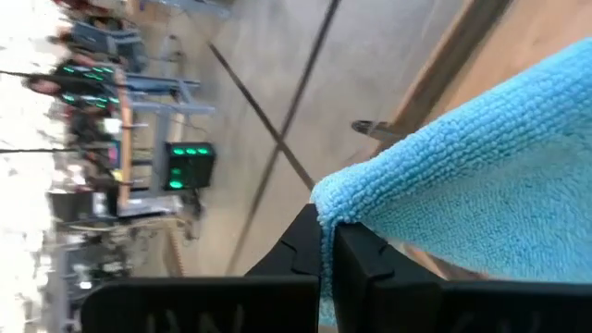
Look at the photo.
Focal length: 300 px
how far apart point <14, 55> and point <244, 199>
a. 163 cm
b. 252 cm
b.
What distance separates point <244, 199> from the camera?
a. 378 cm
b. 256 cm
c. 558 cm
b.
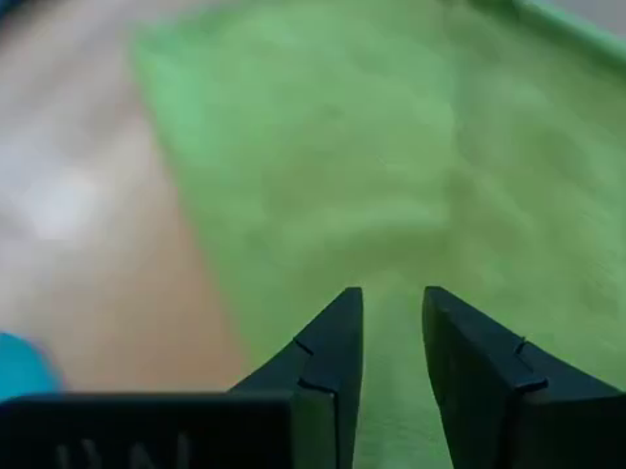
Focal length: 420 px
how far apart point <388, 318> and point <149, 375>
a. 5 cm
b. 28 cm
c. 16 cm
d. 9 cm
d.
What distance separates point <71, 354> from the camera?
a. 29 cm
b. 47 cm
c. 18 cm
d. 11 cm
c.
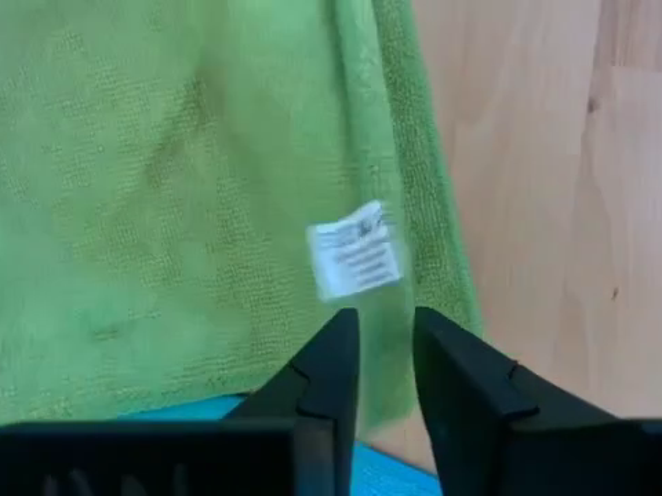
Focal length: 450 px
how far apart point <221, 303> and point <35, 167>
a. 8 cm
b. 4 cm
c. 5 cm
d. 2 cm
a.
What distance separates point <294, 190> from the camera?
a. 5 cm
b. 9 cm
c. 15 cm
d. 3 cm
c.
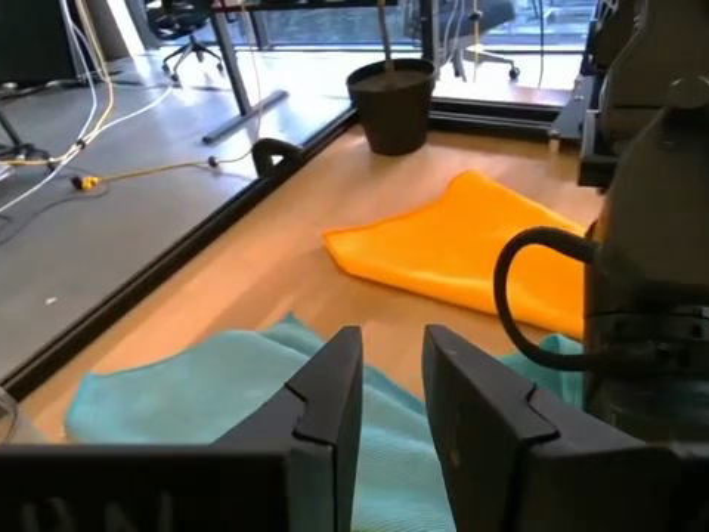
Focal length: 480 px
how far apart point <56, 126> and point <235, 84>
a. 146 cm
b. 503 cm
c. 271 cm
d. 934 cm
a.
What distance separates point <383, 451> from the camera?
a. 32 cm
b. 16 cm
a.
